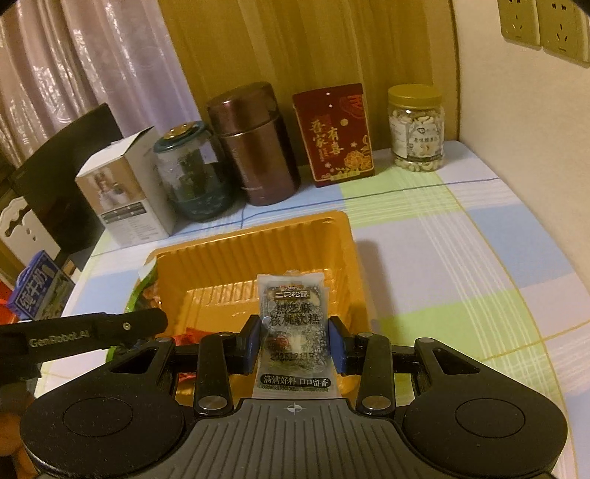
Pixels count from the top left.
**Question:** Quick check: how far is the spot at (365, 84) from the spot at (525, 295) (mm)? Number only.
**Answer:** 422

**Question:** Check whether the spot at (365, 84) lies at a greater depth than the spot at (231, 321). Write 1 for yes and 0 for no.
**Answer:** 1

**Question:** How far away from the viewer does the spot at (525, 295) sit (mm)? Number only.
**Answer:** 233

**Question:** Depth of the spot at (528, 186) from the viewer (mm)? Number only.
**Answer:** 317

